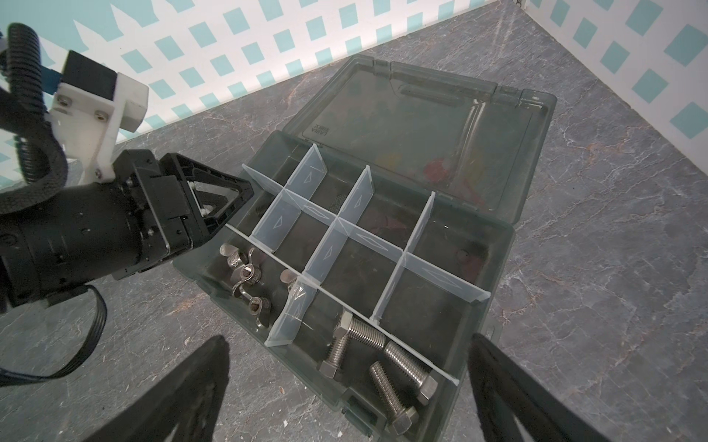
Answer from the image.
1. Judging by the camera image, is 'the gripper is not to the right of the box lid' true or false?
True
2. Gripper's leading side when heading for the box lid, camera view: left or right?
Right
